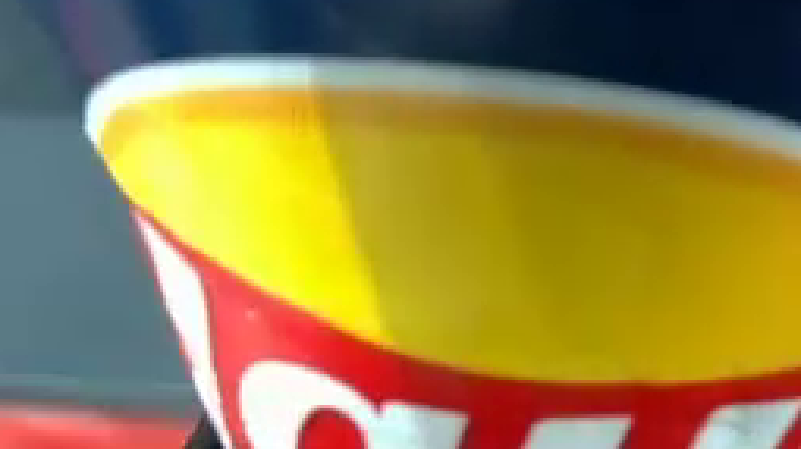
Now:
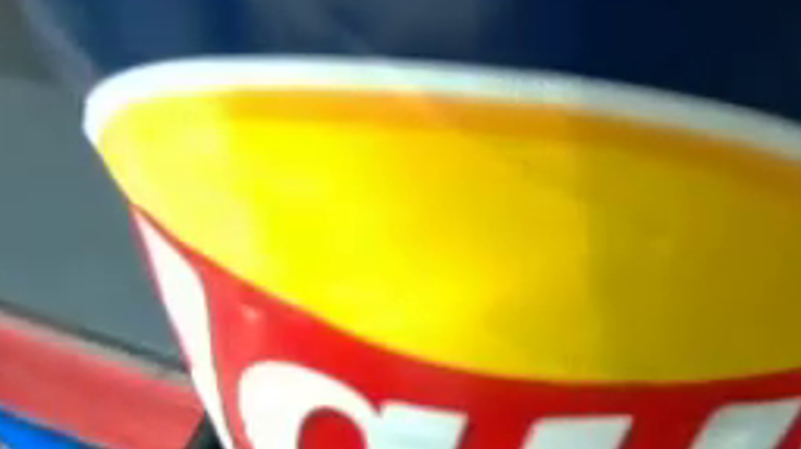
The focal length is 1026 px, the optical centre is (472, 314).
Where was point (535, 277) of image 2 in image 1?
moved
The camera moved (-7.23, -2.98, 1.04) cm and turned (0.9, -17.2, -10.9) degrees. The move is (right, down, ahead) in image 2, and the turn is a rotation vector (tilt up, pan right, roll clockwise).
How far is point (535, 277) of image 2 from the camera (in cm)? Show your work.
In image 1: it moved, so can't triangulate
Depth by eye ≈ 4.5 cm
